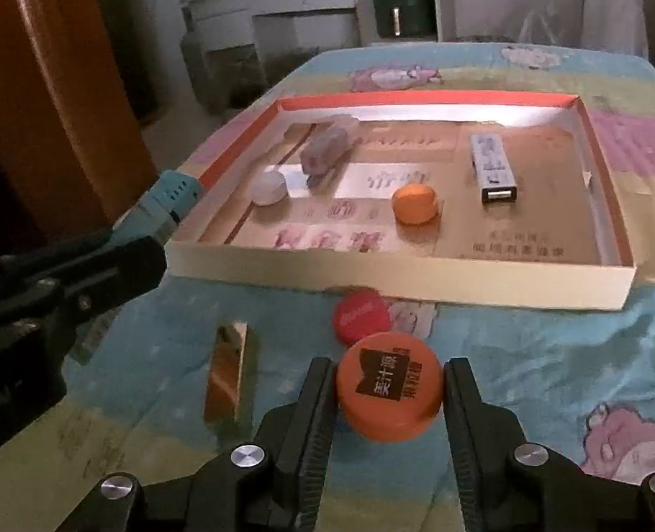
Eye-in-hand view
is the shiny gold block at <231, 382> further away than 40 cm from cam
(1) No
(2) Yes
1
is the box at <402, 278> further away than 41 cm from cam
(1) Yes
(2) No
2
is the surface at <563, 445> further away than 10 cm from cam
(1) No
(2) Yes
2
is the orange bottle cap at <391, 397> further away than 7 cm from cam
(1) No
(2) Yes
2
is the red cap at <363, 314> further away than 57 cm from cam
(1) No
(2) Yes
1
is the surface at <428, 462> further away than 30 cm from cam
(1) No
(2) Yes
1
